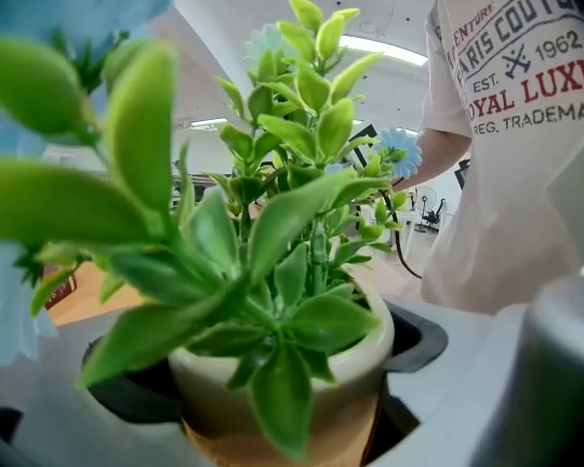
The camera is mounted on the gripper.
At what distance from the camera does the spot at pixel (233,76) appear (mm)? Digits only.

1210

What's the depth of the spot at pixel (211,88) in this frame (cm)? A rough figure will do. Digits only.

242

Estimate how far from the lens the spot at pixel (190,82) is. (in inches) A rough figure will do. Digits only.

84

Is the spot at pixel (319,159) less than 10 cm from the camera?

Yes

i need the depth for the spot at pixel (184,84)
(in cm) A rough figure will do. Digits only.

214

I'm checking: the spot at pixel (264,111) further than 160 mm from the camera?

No

